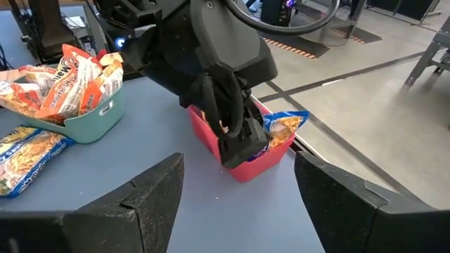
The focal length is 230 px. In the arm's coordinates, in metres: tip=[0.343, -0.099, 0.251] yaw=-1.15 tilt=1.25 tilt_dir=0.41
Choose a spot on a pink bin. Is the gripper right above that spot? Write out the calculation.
Pink bin: at (256, 167)
Where the gripper would land: below the image
Error right in the image ≈ 0.051 m
Error up in the image ≈ 0.184 m
Image right, in the arm's axes = (cos(yaw), sin(yaw)) = (cos(-1.15), sin(-1.15)) = (0.408, -0.913)
Image up, in the arm's axes = (-sin(yaw), cos(yaw)) = (0.913, 0.408)
Move = error right × image right + error up × image up = 0.051 × (0.408, -0.913) + 0.184 × (0.913, 0.408) = (0.189, 0.029) m
New position = tip + move = (0.343, -0.099) + (0.189, 0.029) = (0.532, -0.070) m
Distance to move = √(0.189² + 0.029²) = 0.191 m
Lined up (within 0.02 m)? 0.191 ≥ 0.02, so no
